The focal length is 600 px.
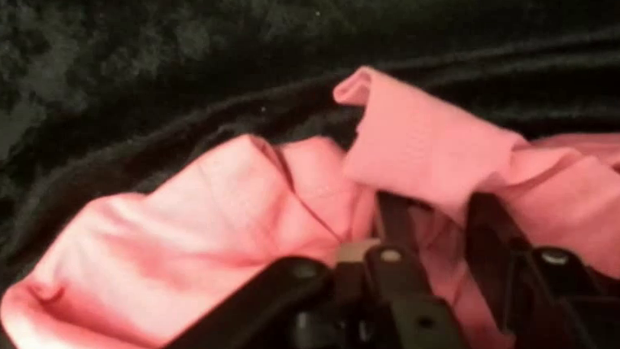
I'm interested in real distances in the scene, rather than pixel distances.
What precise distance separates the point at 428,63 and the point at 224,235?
0.264ft

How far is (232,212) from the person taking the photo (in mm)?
171

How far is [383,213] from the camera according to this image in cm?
15.7

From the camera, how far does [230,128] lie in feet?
0.644

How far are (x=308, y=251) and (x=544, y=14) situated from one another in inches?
3.88

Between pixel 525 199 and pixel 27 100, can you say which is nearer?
pixel 525 199

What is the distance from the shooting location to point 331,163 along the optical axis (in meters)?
0.176

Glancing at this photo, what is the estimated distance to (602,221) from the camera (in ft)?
0.496

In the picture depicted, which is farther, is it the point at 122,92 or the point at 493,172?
the point at 122,92

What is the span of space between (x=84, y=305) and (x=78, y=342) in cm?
1.3

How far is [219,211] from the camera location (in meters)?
0.172

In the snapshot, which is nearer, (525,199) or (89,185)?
(525,199)

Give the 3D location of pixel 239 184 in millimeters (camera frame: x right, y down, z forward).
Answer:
(-20, 3, 172)

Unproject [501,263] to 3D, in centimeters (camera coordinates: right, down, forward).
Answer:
(4.4, 2.0, 13.7)

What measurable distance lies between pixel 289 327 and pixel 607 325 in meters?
0.057

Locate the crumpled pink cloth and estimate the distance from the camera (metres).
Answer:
(189, 220), 0.174 metres

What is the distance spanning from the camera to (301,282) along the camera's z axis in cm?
11.9

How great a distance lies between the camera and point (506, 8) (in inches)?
6.88
